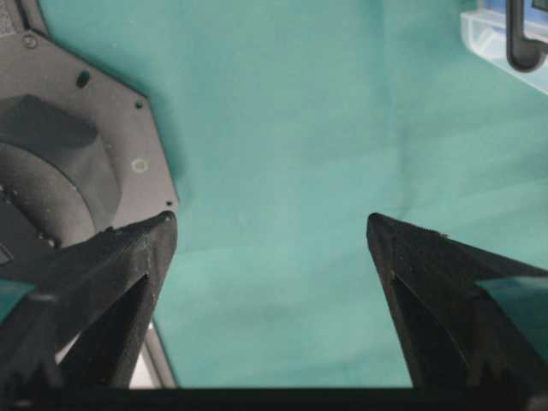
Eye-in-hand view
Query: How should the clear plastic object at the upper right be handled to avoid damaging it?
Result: It should be grasped gently, without squeezing the plastic forcefully.
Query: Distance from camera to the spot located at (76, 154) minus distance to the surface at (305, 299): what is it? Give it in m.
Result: -0.104 m
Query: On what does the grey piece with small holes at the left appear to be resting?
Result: It appears to be resting on a teal, cloth-like surface.
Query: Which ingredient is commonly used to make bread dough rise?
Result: Yeast
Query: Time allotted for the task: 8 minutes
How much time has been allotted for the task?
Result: The time allotted for the task is 8 minutes.
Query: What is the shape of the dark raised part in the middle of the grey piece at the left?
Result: The dark raised part has a rounded shape.
